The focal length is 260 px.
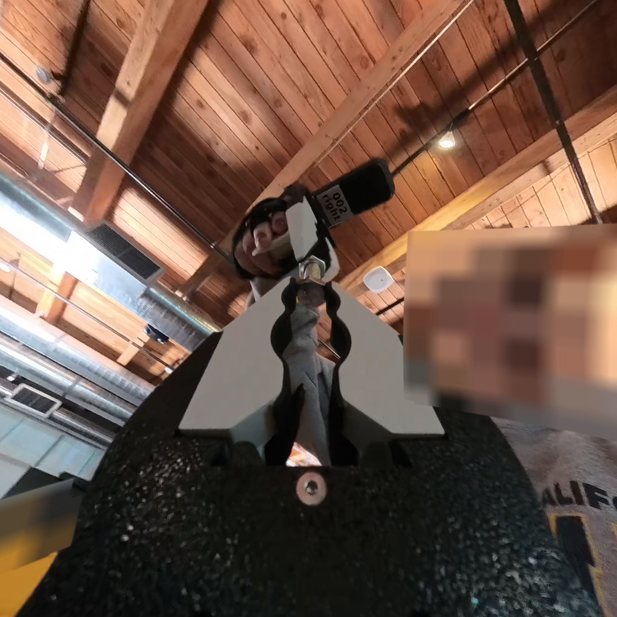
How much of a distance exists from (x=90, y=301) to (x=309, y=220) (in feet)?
16.055

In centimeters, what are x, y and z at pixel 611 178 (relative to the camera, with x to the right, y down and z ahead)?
(253.3, -108.8, 216.8)

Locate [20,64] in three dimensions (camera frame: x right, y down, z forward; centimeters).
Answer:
(-251.0, -212.1, 225.3)

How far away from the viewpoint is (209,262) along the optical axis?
2725mm

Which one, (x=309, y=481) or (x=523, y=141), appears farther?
(x=523, y=141)

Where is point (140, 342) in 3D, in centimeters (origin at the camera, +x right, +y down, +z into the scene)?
(-253.3, 50.7, 390.5)

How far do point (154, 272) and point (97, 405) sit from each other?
3.306 m

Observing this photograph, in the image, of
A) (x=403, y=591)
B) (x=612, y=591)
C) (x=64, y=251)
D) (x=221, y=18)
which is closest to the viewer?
(x=403, y=591)

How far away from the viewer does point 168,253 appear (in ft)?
10.479

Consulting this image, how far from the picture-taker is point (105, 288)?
8.269 feet

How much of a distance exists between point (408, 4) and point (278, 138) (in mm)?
1239

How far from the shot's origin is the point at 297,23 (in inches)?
74.67

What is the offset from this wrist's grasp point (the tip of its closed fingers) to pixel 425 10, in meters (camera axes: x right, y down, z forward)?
(0.698, -1.768, 1.395)

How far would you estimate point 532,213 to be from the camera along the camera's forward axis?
2.429m

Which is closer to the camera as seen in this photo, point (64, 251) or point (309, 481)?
point (309, 481)

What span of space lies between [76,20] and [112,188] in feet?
4.016

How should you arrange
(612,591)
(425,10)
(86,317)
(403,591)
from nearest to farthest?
(403,591) → (612,591) → (425,10) → (86,317)

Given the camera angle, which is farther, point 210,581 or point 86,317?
point 86,317

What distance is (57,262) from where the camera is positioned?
96.09 inches

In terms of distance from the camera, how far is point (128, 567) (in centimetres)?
4.0

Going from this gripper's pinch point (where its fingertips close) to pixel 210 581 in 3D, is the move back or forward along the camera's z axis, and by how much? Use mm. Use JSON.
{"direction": "back", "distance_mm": 113}

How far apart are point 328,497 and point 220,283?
3539 mm

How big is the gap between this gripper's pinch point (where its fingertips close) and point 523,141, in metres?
2.971

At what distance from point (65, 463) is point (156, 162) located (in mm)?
5684

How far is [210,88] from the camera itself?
2175mm

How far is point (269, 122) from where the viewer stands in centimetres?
226.5

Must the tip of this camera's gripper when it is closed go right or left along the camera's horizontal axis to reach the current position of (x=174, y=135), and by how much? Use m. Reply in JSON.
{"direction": "left", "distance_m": 1.256}
